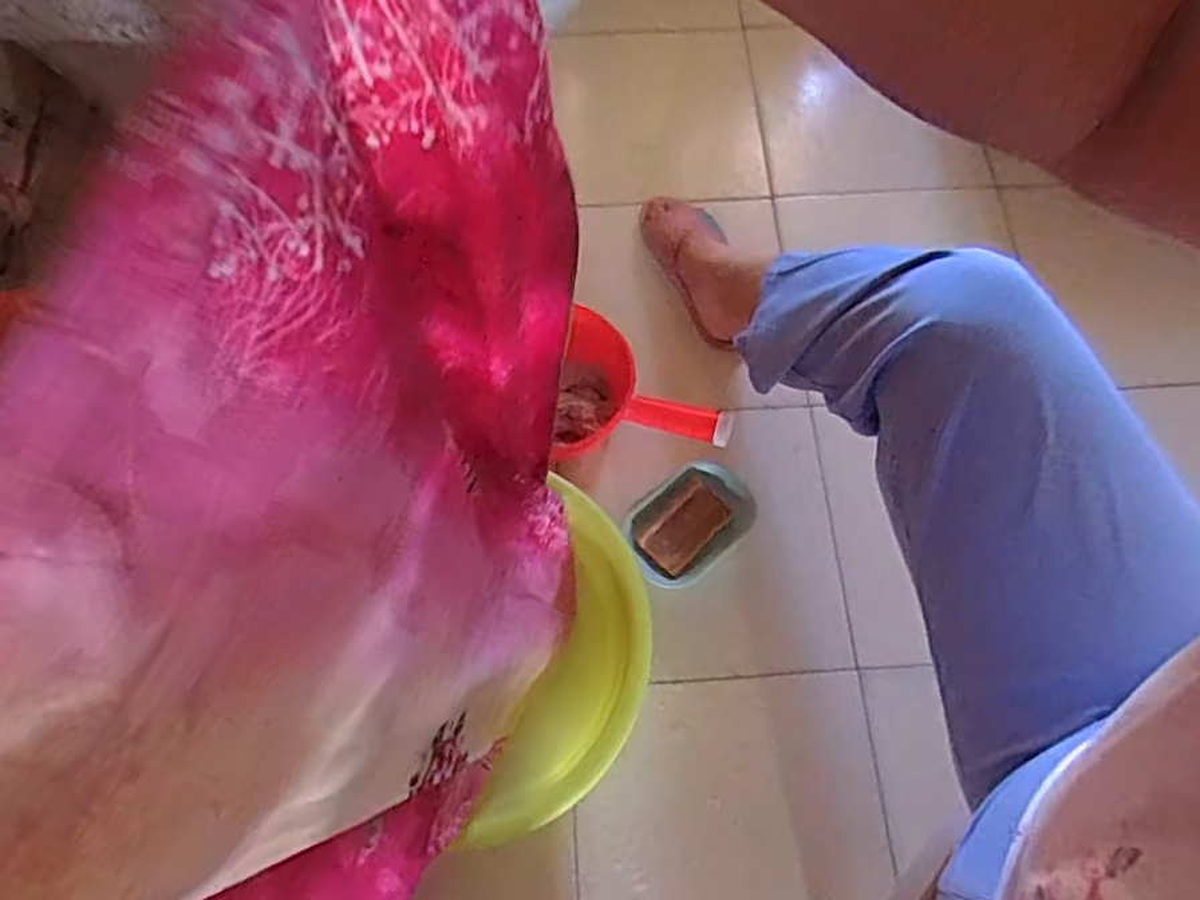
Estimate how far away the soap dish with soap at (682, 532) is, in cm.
81.2
